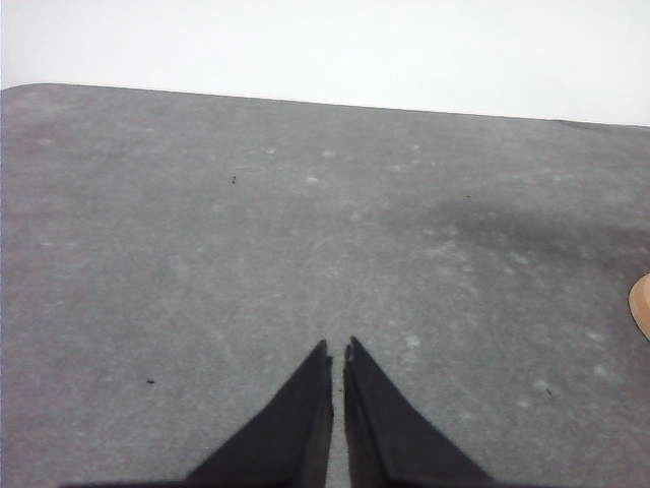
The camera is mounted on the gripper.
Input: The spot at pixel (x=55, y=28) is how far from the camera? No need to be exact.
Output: 62 cm
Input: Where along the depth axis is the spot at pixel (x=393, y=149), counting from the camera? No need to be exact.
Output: 57 cm
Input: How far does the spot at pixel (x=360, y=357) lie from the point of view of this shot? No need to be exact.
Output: 12 cm
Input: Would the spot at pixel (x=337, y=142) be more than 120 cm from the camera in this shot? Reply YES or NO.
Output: NO
